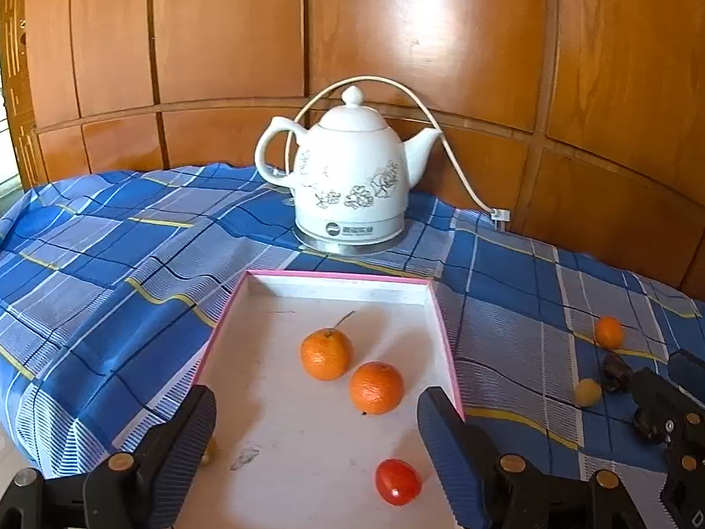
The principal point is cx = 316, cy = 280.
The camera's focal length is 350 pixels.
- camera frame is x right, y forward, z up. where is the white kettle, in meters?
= [0.041, 0.380, 0.131]
